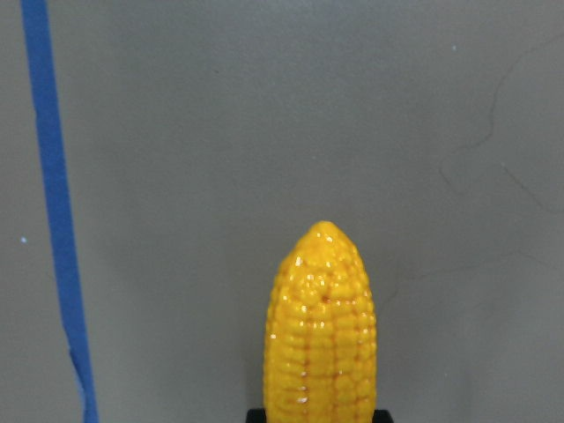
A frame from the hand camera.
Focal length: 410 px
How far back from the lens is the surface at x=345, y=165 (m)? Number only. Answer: 0.164
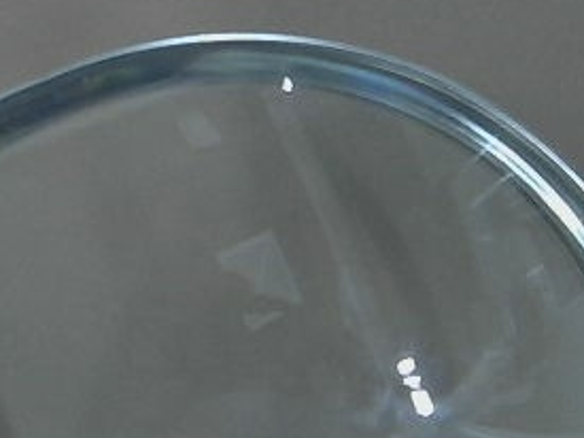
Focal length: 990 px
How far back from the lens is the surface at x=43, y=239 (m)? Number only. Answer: 0.212
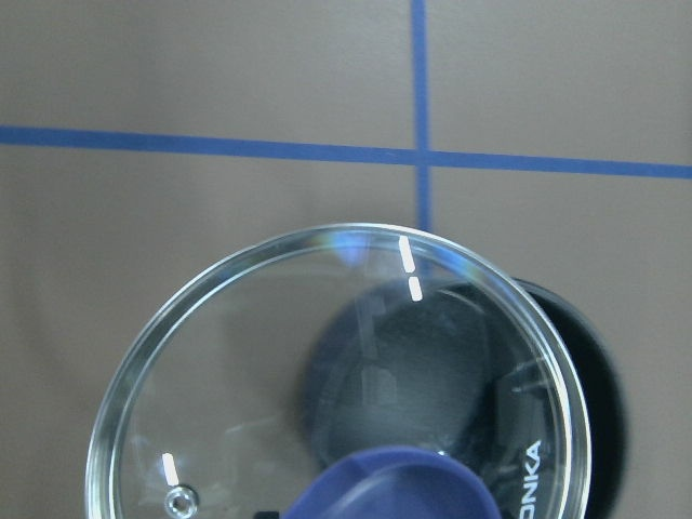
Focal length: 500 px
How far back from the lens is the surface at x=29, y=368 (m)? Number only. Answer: 0.276
